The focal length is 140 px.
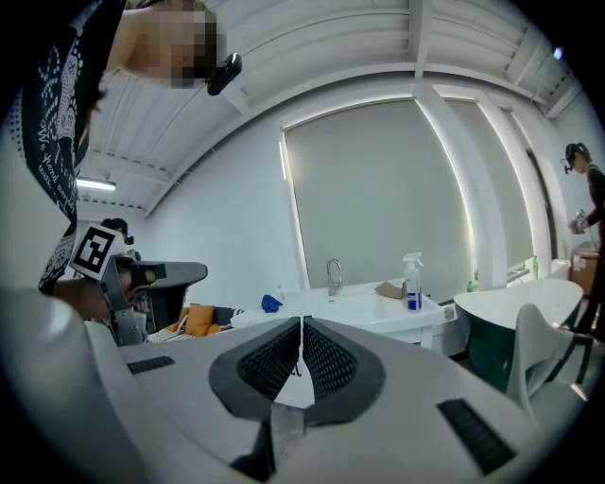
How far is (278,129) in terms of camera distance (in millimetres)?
1244

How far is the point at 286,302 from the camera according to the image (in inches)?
38.91

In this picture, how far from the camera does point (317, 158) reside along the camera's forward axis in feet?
4.021

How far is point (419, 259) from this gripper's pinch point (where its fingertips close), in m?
0.581

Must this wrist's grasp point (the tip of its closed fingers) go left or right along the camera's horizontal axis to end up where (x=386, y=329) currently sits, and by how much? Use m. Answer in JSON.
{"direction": "right", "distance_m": 0.310}

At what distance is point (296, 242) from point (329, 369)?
1.121 metres

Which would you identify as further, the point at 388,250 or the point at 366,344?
the point at 388,250

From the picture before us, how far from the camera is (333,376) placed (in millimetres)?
62

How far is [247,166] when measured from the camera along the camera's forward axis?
1308 millimetres

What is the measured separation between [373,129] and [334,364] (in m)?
1.654

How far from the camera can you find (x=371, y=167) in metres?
1.058

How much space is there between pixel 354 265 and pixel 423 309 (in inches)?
26.89

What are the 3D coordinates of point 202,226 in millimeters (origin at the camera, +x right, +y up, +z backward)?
(-1245, 260, -1528)

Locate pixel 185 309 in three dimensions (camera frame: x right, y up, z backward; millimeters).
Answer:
(-1506, -795, -1418)

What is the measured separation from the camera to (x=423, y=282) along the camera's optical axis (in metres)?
0.921

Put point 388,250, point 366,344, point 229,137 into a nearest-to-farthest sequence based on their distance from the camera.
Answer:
1. point 366,344
2. point 388,250
3. point 229,137

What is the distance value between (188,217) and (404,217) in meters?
2.540

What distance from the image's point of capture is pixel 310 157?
4.097 ft

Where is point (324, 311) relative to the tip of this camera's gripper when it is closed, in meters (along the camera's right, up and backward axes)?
(0.129, -0.319, -0.670)

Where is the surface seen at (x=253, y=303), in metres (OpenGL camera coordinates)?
(-0.465, -0.529, -1.235)

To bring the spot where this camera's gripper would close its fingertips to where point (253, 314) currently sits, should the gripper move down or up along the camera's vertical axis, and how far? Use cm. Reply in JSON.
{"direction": "down", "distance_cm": 34.8}

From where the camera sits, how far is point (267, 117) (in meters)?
1.251

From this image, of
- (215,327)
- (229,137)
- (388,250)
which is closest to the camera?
(388,250)

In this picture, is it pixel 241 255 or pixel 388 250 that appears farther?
pixel 241 255

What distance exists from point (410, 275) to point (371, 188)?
2.786 feet

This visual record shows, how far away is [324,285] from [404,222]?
83.5 cm

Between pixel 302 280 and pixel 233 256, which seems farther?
pixel 233 256
